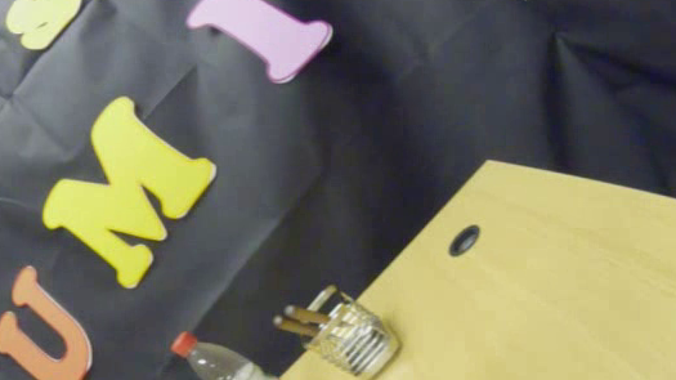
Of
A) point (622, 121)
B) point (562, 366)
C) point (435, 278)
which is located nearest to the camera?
point (562, 366)

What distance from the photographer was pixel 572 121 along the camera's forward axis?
798mm

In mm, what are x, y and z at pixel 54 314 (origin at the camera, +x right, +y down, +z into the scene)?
(-728, 315, 811)

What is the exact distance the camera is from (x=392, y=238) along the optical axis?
86.3cm

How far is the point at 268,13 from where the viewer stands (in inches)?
31.02

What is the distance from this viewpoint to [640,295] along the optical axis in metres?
0.254

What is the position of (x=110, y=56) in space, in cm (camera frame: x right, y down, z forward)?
(-52.0, -36.2, 78.4)

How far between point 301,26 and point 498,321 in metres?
0.727

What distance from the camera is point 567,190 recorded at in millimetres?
453

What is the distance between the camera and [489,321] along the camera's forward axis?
0.388 meters

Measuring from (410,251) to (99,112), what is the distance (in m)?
0.740

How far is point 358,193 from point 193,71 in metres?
0.462

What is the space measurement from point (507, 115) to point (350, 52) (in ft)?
1.178

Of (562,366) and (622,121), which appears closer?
(562,366)

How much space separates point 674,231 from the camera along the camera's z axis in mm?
267

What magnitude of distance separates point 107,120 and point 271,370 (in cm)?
74.3

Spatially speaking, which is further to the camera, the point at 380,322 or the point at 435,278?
the point at 435,278

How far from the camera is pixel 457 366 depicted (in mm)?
371

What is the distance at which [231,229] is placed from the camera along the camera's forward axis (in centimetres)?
83.8

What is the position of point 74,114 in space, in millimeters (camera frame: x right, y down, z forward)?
(-606, -220, 788)

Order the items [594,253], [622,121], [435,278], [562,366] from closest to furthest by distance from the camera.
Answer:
[562,366] < [594,253] < [435,278] < [622,121]

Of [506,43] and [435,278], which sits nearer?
[435,278]

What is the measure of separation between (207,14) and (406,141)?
1.748 ft
